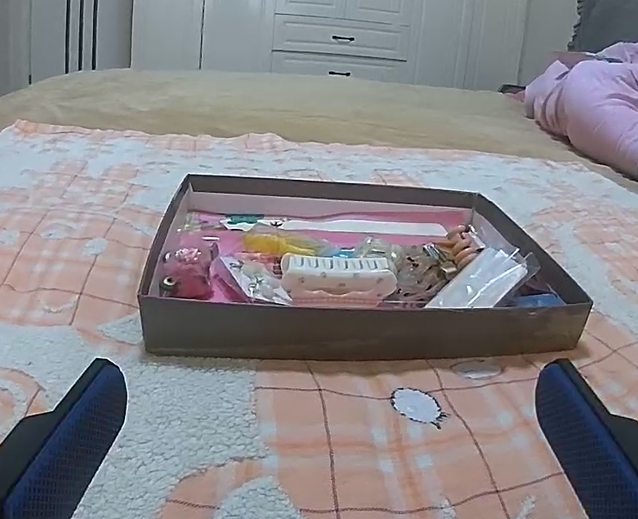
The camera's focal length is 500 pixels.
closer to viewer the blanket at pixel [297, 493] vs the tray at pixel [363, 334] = blanket
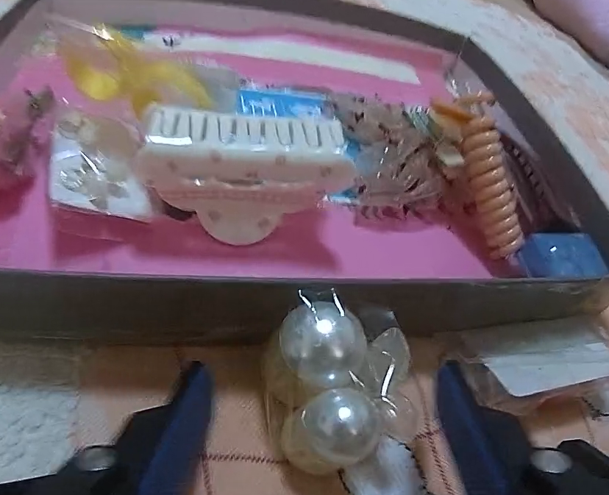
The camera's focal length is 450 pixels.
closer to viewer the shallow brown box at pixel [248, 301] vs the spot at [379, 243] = shallow brown box at pixel [248, 301]
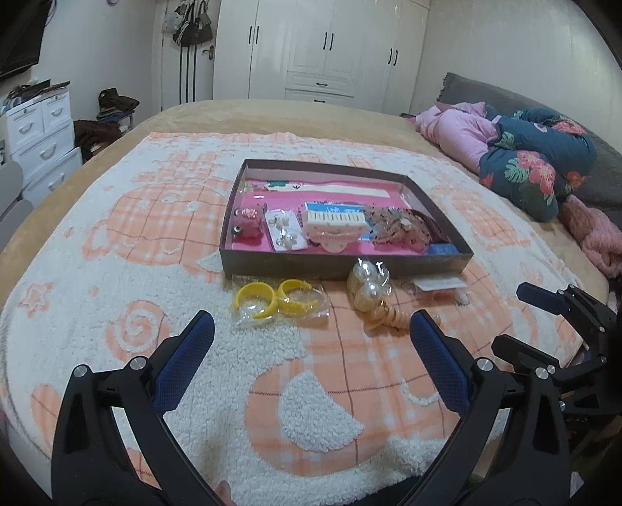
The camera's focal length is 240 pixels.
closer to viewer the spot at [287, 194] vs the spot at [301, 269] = spot at [301, 269]
